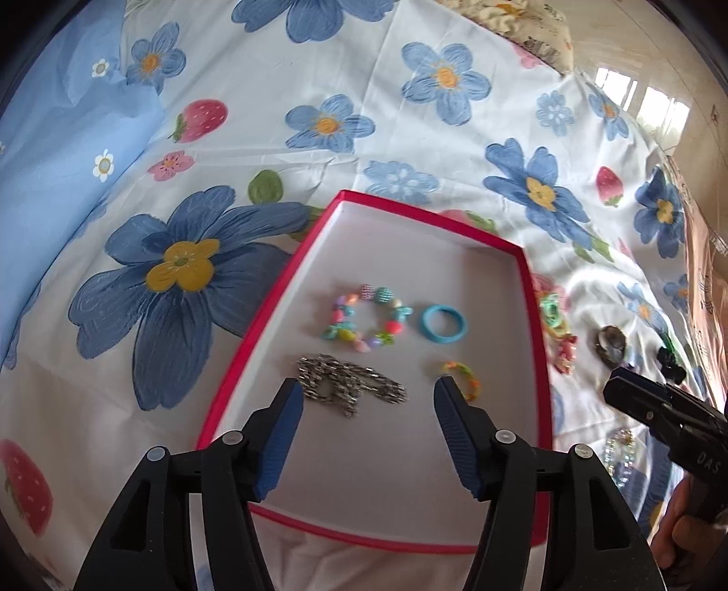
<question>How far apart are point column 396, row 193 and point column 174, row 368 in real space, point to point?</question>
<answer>13.7 in</answer>
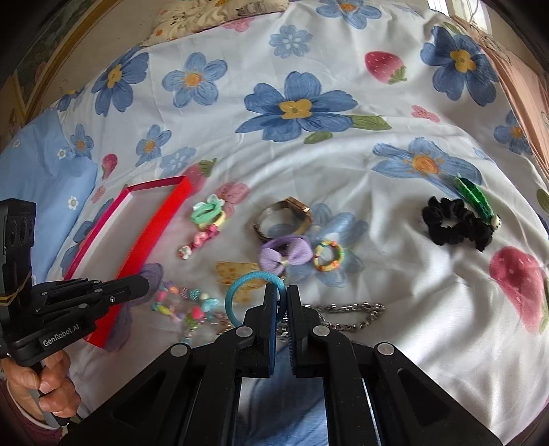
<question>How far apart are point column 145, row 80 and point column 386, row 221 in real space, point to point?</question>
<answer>26.5 in</answer>
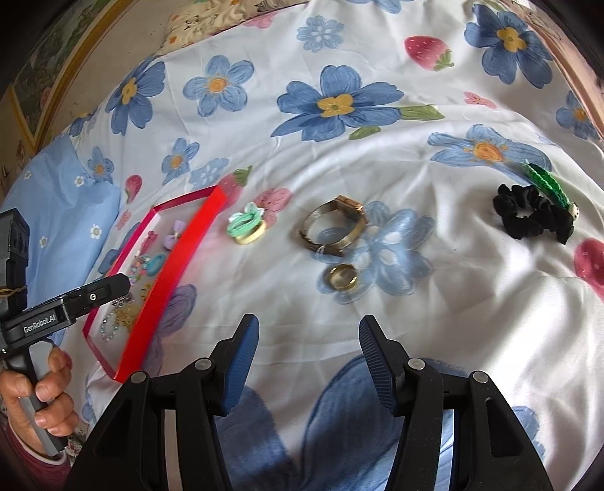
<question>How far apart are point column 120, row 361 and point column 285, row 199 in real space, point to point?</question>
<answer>10.6 in</answer>
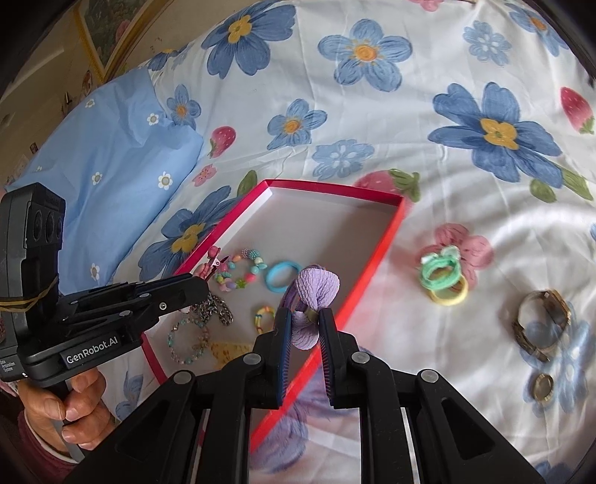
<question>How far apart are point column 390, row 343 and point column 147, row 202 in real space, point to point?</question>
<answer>24.8 in</answer>
